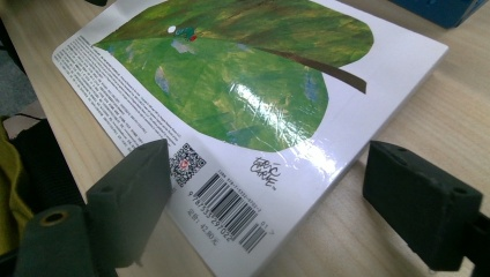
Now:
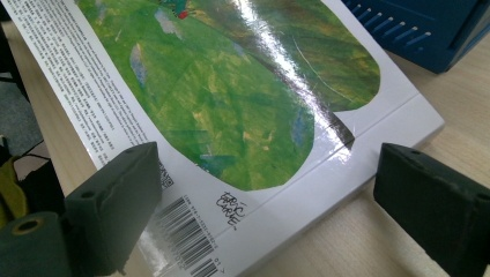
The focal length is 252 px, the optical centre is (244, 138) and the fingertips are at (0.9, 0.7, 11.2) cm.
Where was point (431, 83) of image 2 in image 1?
[440, 39]
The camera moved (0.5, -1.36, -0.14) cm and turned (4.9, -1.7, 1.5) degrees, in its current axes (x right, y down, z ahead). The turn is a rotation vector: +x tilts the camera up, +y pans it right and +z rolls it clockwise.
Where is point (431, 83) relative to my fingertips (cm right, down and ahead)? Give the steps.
Same point in image 1: (440, 39)
Lens distortion: small
With the camera's turn undone = (440, 39) rotated by (-4.9, 1.7, -1.5) degrees = (444, 56)
Disparity in y = 56 - 83 = -27 px
Pixels from centre = 56 - 138 = -82 px
Depth = (focal length × move down - pixels from centre × move ahead) / disparity = (252 × (-1.36) - (-82) × (-0.14)) / (-27) = (-342.72 - 11.48) / (-27) = -354.2 / (-27) = 13.1 cm
Right of the camera = (x - centre x) × depth / focal length = (431 - 244) × 13.1 / 252 = 9.7 cm
Down from the camera = (y - centre y) × depth / focal length = (83 - 138) × 13.1 / 252 = -2.9 cm
Offset = (right, down, depth) - fingertips = (9.7, -2.9, 13.1) - (0.9, 0.7, 11.2) = (8.8, -3.6, 1.9) cm
Between the fingers? no
